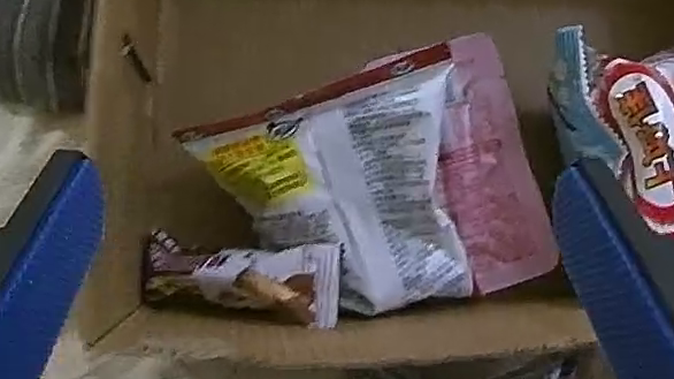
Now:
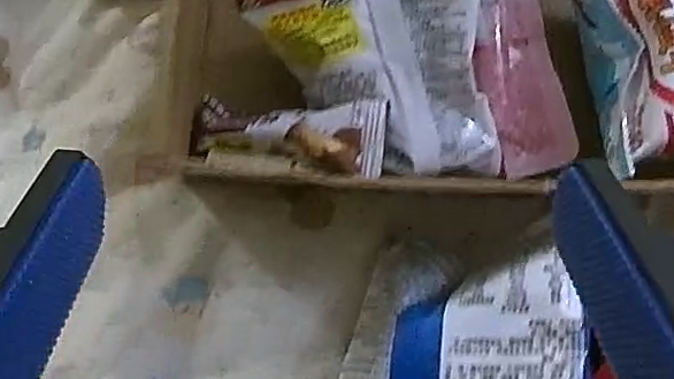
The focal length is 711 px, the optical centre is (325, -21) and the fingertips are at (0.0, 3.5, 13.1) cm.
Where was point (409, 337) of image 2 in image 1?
out of view
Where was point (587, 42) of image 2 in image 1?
[565, 143]
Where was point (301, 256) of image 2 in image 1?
out of view
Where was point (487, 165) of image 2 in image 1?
[456, 289]
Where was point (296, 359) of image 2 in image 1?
out of view
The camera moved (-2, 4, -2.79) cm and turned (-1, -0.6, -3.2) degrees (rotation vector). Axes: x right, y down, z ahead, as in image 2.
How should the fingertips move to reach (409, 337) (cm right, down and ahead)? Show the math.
In image 1: out of view, so can't triangulate
Depth ≈ 20.5 cm
Right of the camera ≈ 2.7 cm
Down from the camera ≈ 11.4 cm
From the fingertips = (right, down, depth) − fingertips = (2.7, 11.4, 20.5) − (0.0, 3.5, 13.1) = (2.7, 7.9, 7.4) cm
Between the fingers? no
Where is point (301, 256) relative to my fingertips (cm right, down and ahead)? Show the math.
In image 1: out of view, so can't triangulate
Depth ≈ 26.2 cm
Right of the camera ≈ -0.9 cm
Down from the camera ≈ 10.8 cm
From the fingertips = (right, down, depth) − fingertips = (-0.9, 10.8, 26.2) − (0.0, 3.5, 13.1) = (-0.9, 7.3, 13.1) cm
Between the fingers? no
